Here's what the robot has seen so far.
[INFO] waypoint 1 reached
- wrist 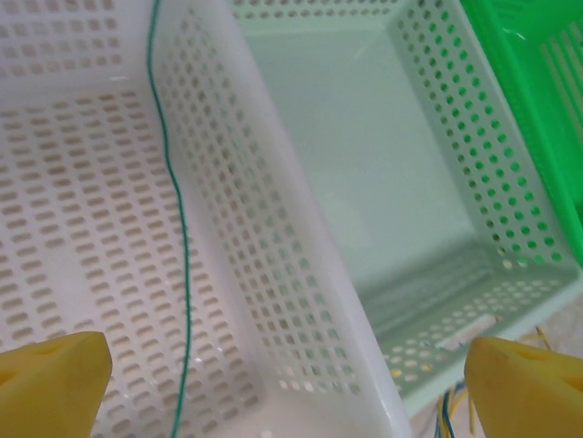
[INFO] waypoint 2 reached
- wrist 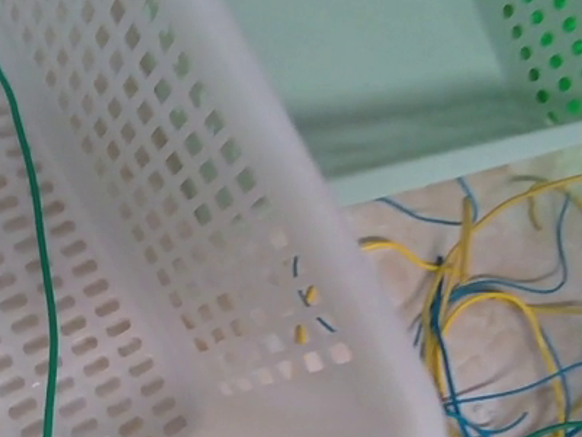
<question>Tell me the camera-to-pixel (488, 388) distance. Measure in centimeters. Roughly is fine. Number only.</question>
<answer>32</answer>
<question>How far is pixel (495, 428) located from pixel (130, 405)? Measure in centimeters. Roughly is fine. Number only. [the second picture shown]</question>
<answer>20</answer>
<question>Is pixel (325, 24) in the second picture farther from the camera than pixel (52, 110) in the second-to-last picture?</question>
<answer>Yes.</answer>
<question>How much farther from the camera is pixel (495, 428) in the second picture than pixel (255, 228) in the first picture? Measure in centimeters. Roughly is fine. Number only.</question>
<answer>8</answer>
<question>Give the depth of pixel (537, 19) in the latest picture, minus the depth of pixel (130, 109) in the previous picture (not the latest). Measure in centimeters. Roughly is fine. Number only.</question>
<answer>9</answer>
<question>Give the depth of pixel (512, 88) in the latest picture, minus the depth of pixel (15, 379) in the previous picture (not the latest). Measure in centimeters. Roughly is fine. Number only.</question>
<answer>32</answer>
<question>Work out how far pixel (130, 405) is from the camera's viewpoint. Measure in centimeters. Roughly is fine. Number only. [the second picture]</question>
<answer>23</answer>
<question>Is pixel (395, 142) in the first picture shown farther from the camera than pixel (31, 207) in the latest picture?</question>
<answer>Yes.</answer>
